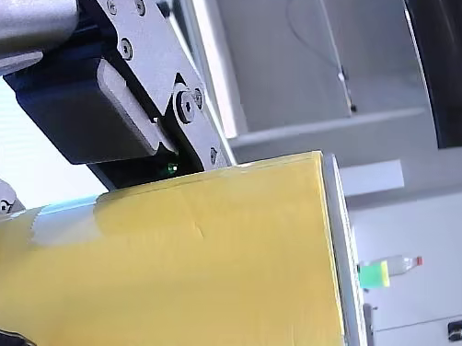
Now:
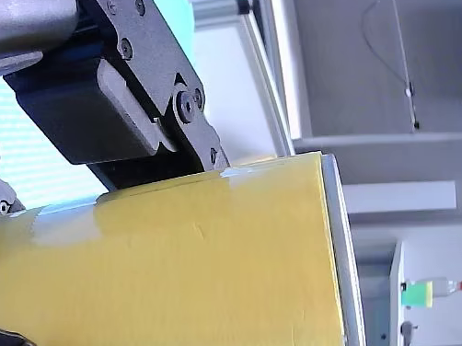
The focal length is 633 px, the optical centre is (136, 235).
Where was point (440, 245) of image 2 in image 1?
[391, 224]
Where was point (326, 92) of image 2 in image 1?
[257, 87]
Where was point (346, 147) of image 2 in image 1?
[284, 139]
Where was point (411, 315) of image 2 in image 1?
[370, 297]
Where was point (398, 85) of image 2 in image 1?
[331, 70]
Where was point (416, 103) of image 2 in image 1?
[350, 86]
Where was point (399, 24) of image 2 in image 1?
[326, 9]
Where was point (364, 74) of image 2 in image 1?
[295, 63]
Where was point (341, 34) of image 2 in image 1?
[267, 27]
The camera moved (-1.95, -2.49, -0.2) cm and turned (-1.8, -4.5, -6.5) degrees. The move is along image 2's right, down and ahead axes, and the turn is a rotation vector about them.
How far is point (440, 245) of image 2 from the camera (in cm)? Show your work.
Same point in image 1: (391, 224)
Lens distortion: too large to triangulate
Depth by eye ≈ 215.3 cm
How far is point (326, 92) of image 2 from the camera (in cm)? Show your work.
Same point in image 1: (257, 87)
Lens distortion: too large to triangulate
Depth by eye ≈ 241.0 cm
